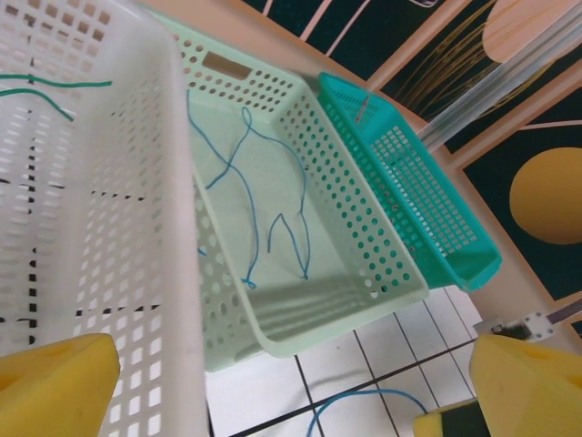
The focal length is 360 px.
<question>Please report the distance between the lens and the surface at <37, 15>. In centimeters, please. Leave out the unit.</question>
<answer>25.7</answer>
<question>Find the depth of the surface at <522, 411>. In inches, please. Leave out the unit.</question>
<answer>2.9</answer>
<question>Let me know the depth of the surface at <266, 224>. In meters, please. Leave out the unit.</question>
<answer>0.403</answer>
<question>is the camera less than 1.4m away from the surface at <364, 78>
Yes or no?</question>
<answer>Yes</answer>
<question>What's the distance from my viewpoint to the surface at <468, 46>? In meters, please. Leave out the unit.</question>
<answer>0.634</answer>
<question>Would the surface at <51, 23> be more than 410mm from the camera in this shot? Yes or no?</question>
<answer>No</answer>
